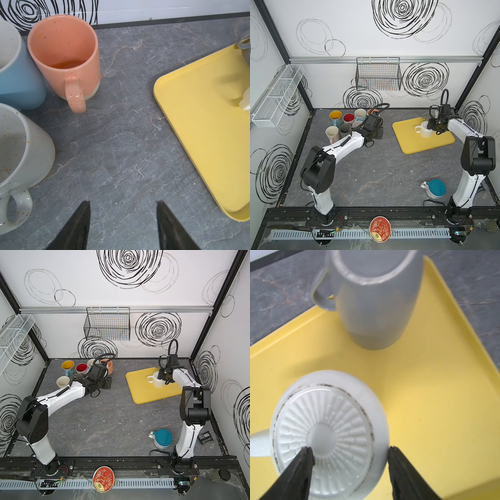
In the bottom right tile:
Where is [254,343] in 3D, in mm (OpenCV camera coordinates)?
(-186, -45, 186)

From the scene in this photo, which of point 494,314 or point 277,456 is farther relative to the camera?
point 494,314

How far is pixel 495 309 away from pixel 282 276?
0.288m

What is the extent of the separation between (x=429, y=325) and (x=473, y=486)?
0.560ft

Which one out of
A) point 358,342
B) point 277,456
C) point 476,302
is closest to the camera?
point 277,456

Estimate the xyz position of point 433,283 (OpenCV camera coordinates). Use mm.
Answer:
(67, -102, 180)

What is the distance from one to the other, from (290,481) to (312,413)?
1.46 inches

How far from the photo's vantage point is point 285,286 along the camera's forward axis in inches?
7.57

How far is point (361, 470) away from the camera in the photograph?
0.278 feet

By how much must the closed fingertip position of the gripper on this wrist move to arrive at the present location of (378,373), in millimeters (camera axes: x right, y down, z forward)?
(21, -51, 86)

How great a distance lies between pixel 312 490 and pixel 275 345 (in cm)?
18.2

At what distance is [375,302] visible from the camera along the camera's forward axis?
0.098m

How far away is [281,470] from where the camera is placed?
86mm

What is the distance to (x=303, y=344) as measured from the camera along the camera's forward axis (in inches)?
7.16

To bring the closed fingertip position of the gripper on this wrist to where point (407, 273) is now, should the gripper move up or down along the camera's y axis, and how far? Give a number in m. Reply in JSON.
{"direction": "up", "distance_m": 0.106}

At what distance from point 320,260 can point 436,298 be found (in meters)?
0.169

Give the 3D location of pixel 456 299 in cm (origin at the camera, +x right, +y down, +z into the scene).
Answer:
(9.5, -8.5, 18.8)

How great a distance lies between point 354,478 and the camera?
0.085m

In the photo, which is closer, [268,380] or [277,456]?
[277,456]

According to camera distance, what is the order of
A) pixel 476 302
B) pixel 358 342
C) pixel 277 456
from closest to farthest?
pixel 277 456 < pixel 358 342 < pixel 476 302

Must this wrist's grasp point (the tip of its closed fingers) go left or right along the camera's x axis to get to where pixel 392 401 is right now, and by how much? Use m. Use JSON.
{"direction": "right", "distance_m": 0.038}

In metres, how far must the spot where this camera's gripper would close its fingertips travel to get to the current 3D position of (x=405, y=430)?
0.097

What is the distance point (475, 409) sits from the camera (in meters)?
0.175

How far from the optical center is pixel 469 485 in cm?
17.0

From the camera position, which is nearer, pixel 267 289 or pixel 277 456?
pixel 277 456

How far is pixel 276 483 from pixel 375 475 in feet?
0.182

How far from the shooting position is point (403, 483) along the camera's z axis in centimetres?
7.3
